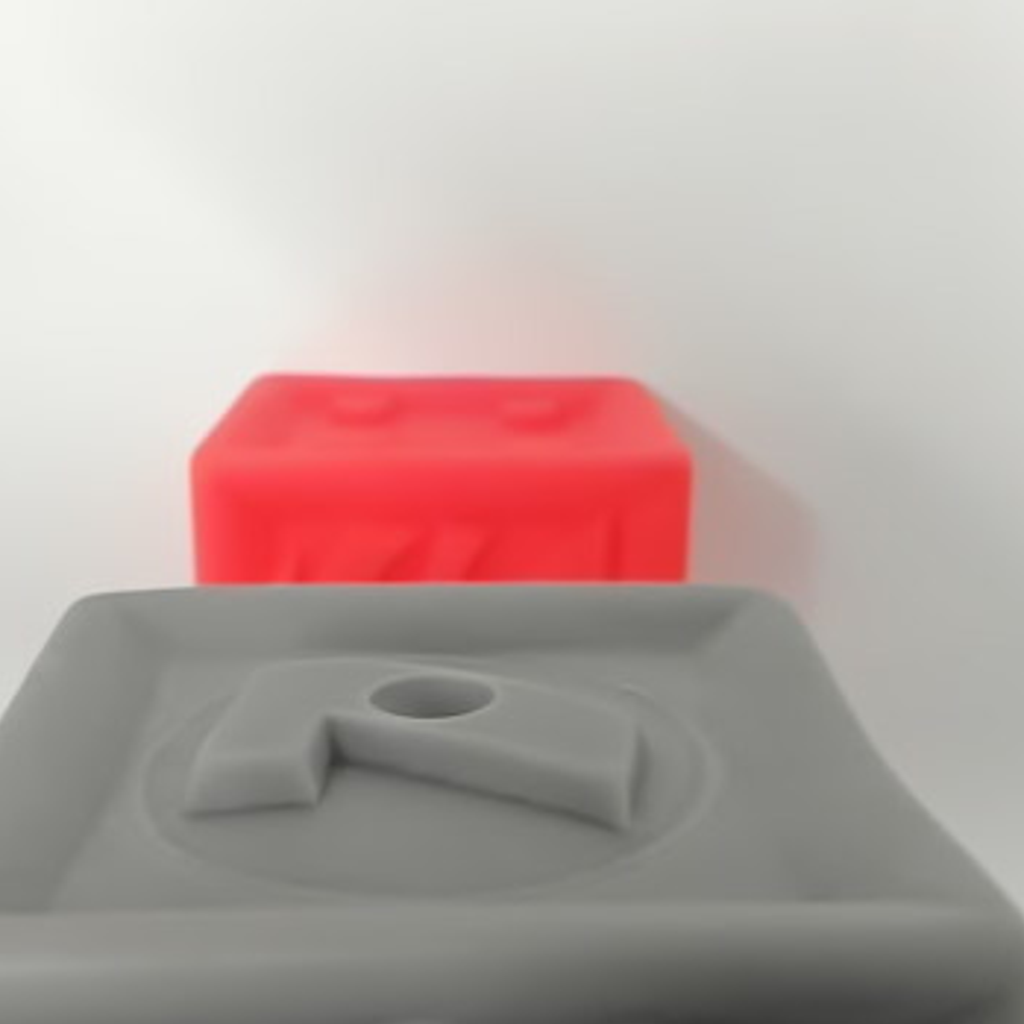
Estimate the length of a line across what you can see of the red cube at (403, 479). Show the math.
Physical size: about 5.3 cm
Edges: (192, 479), (688, 479)
Size in the image = 688 - 192 = 496 px
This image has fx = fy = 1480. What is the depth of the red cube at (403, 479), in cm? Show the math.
Depth = focal length * physical size / size in the image = 1480 * 5.3 / 496 = 15.8 cm
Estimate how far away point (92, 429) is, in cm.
21.0
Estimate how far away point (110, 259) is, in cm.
20.3
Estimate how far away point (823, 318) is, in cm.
20.5
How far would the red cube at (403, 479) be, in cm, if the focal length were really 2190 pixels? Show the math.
Depth = focal length * physical size / size in the image = 2190 * 5.3 / 496 = 23.4 cm
